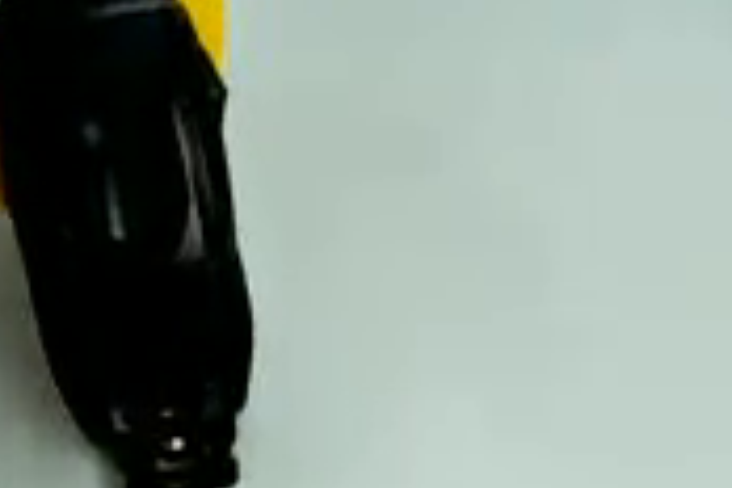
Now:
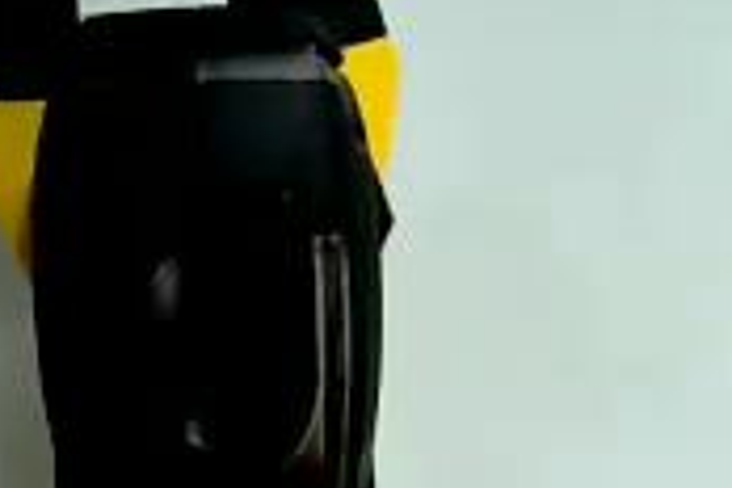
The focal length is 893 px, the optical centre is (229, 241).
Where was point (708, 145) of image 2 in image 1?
[508, 10]
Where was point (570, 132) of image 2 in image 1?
[387, 17]
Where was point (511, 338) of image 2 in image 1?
[348, 179]
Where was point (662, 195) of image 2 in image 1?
[468, 56]
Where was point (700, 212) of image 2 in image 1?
[501, 65]
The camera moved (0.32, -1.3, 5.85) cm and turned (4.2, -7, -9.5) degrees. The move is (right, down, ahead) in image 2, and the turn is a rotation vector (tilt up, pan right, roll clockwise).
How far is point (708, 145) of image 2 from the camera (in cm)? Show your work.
Match in image 1: (508, 10)
Lens distortion: too large to triangulate
Estimated depth ≈ 27.3 cm
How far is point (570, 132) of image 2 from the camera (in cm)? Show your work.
Match in image 1: (387, 17)
Lens distortion: too large to triangulate
Estimated depth ≈ 27.9 cm
